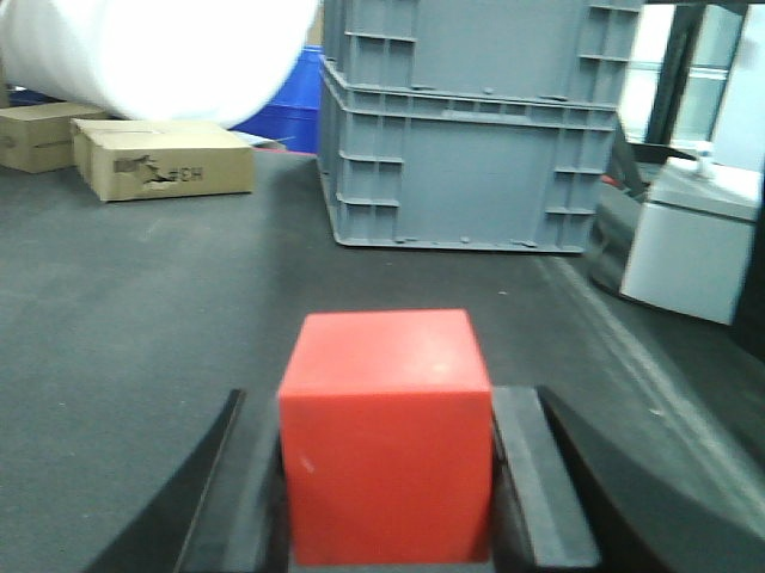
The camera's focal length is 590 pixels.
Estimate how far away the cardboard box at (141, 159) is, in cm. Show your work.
Actual span: about 31.7 cm
Endpoints: (74, 159), (252, 159)
Span in the image = 252 - 74 = 178 px
Depth = focal length * actual span / span in the image = 590 * 31.7 / 178 = 105.1 cm
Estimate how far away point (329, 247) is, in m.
0.871
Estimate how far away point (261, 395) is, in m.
0.111
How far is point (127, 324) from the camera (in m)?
0.618
